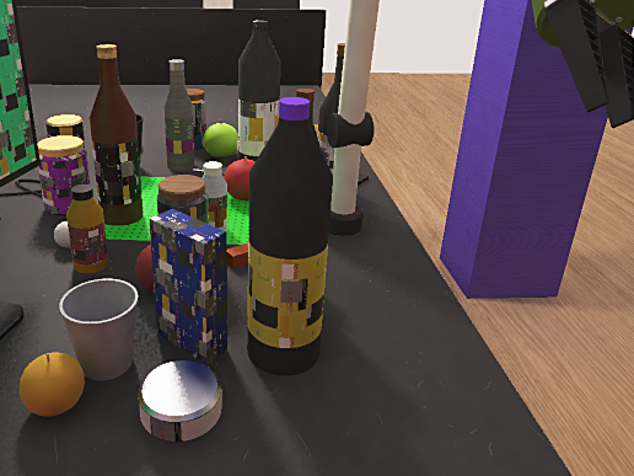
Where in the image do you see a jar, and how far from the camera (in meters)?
(62,171), 0.904 meters

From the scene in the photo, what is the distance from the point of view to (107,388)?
0.607m

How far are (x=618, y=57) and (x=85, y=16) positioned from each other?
1682 mm

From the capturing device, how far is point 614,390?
1719 millimetres

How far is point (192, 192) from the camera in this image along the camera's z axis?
2.530 ft

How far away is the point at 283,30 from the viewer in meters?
1.803

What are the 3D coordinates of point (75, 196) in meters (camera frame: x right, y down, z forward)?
(-0.343, -0.058, 0.748)

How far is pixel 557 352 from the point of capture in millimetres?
1846

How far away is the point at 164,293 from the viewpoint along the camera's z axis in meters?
0.651

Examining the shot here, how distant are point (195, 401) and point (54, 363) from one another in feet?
0.493

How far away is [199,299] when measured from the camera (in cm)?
61.3

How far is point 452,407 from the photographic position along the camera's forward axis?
633mm

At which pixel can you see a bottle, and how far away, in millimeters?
(216,194), 887 millimeters

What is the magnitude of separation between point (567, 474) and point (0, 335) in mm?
634

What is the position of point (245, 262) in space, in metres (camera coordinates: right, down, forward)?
(-0.112, 0.038, 0.849)
